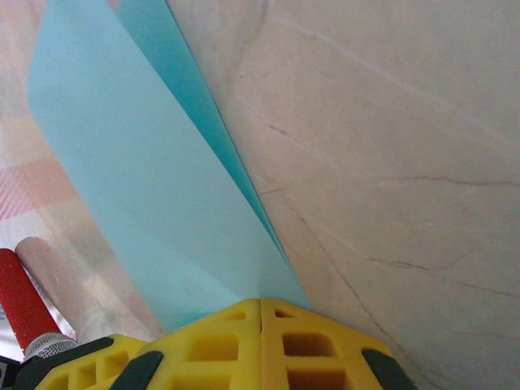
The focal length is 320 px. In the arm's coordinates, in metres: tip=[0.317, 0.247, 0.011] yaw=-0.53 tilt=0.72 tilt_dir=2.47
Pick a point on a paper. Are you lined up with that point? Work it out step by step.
Paper: pixel (196, 249)
Where the gripper would land if it went straight down: (266, 312)
Offset right in the image ≈ -0.027 m
Offset up in the image ≈ 0.012 m
Image right, in the arm's axes = (cos(yaw), sin(yaw)) = (cos(-0.53), sin(-0.53)) = (0.863, -0.506)
Image up, in the arm's axes = (-sin(yaw), cos(yaw)) = (0.506, 0.863)
Move = offset right × image right + offset up × image up = -0.027 × (0.863, -0.506) + 0.012 × (0.506, 0.863) = (-0.017, 0.024) m
Target = tip + move = (0.317, 0.247) + (-0.017, 0.024) = (0.300, 0.271) m
Length of the move = √((-0.017)² + 0.024²) = 0.029 m
Lined up (within 0.02 m)? 0.029 ≥ 0.02, so no
